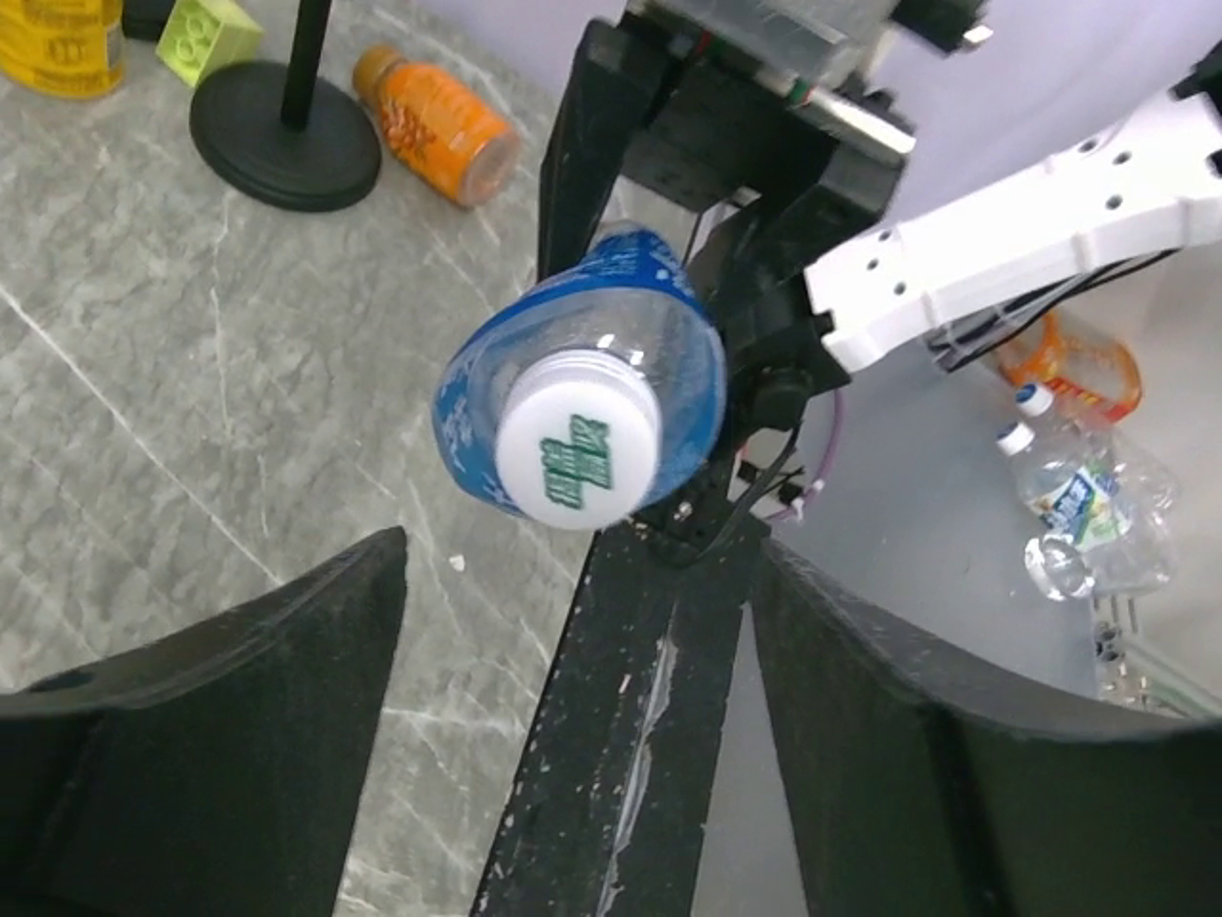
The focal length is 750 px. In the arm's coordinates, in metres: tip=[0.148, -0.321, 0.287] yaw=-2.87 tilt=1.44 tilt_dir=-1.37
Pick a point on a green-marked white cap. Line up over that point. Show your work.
Green-marked white cap: pixel (577, 446)
Spot straight below the gripper: (578, 552)
Gap right in the image ≈ -0.011 m
Gap up in the image ≈ 0.008 m
Image right, in the arm's axes = (cos(yaw), sin(yaw)) = (cos(-2.87), sin(-2.87)) = (-0.963, -0.268)
Image up, in the arm's axes = (-sin(yaw), cos(yaw)) = (0.268, -0.963)
Move = gap right × image right + gap up × image up = -0.011 × (-0.963, -0.268) + 0.008 × (0.268, -0.963) = (0.013, -0.005) m
Goal = tip + move = (0.148, -0.321) + (0.013, -0.005) = (0.161, -0.326) m
Distance to move = √(0.013² + (-0.005)²) = 0.014 m
Lined up before the move (within 0.02 m)? 0.014 < 0.02, so yes
